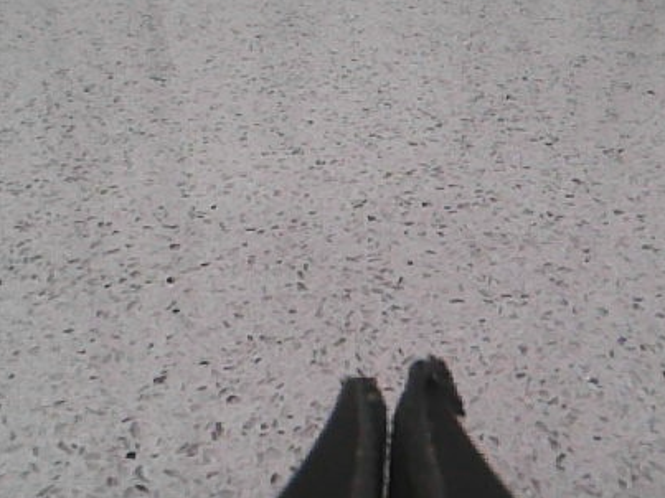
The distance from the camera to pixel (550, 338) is 18.9 cm.
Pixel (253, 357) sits 18.7 cm from the camera.
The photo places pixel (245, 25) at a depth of 33.7 cm.
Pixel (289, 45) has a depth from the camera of 32.2 cm.
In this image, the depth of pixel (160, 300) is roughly 20.2 cm.
